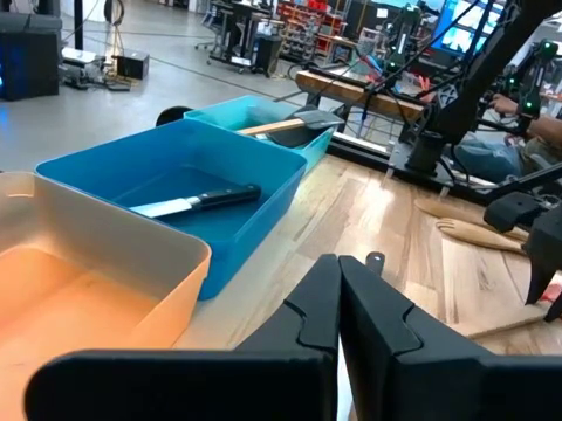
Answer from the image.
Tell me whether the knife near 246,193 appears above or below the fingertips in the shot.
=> above
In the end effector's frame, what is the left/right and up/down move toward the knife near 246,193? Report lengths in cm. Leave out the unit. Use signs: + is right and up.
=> [-8.4, -8.6]
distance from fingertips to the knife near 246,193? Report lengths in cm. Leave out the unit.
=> 39.1
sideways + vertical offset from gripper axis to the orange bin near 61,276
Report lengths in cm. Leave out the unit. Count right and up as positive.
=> [-20.7, -9.7]
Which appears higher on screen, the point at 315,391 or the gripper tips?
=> the gripper tips
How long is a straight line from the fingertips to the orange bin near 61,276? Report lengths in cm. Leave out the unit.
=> 28.6
